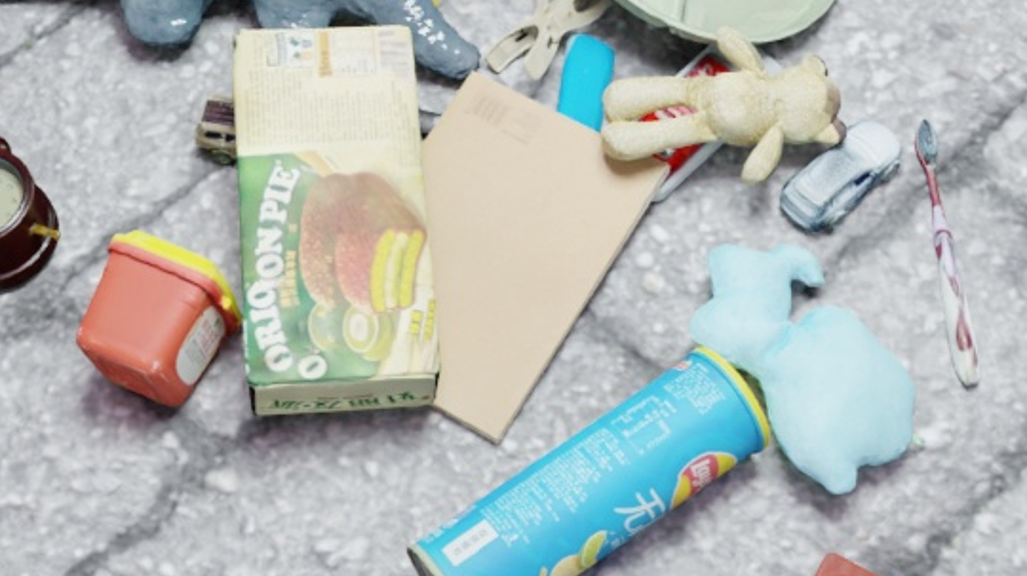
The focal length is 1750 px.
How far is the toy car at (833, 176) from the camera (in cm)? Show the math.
Edge pixels: (790, 222), (891, 130)
True size ≈ 8.7 cm
Size in pixels = √((891 − 790)² + (222 − 130)²) = 137 px
Distance from the camera = focal length × true size / size in pixels = 1750 × 8.7 / 137 = 111.1 cm
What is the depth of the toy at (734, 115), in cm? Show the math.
Edge pixels: (602, 99), (841, 137)
True size ≈ 15.3 cm
Size in pixels = √((841 − 602)² + (137 − 99)²) = 242 px
Distance from the camera = focal length × true size / size in pixels = 1750 × 15.3 / 242 = 110.6 cm
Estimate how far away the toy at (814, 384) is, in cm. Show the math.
Edge pixels: (713, 247), (887, 462)
True size ≈ 16.5 cm
Size in pixels = √((887 − 713)² + (462 − 247)²) = 277 px
Distance from the camera = focal length × true size / size in pixels = 1750 × 16.5 / 277 = 104.2 cm
